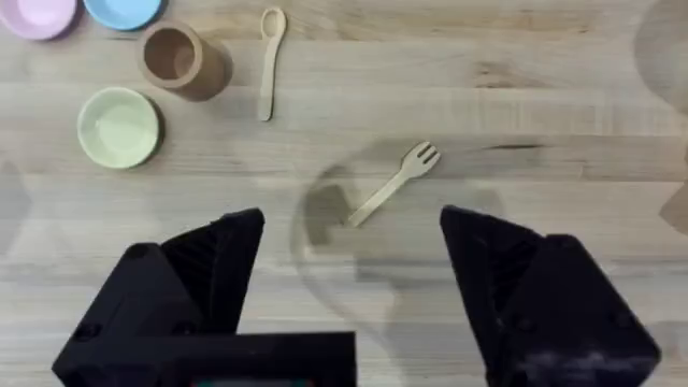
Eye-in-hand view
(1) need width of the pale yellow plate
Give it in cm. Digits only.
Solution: 8.2
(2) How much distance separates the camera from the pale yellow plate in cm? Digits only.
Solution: 39.1
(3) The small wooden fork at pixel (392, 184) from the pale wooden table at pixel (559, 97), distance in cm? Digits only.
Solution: 18.6
